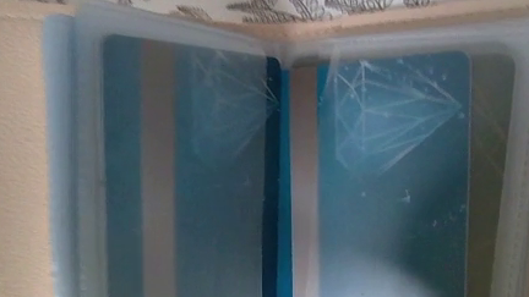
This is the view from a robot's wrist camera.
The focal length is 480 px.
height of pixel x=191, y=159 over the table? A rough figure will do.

4 centimeters

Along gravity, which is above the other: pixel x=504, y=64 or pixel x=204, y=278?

pixel x=204, y=278

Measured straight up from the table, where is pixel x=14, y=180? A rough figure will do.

7 centimeters

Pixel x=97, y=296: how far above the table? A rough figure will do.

6 centimeters

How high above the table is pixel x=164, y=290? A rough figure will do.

5 centimeters

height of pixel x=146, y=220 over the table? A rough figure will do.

5 centimeters

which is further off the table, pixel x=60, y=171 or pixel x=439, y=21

pixel x=60, y=171

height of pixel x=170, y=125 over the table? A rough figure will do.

5 centimeters

